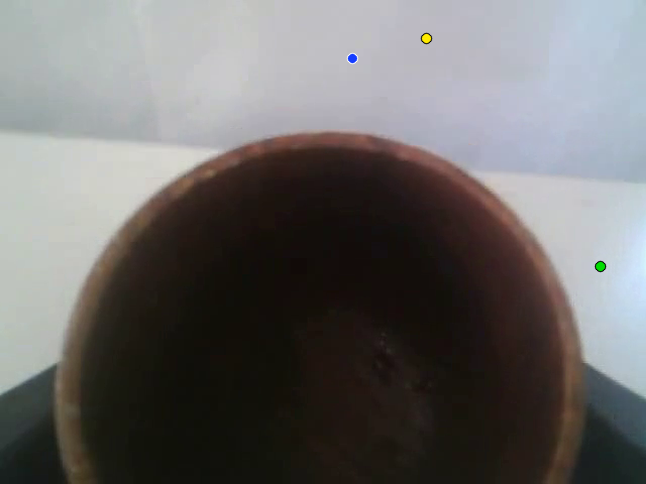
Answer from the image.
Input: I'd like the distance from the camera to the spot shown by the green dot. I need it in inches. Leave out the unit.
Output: 11.1
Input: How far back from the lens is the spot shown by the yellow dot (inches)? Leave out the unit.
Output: 13.1
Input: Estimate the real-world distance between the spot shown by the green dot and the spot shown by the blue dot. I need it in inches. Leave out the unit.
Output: 7.9
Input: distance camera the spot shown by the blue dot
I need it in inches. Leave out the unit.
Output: 13.4
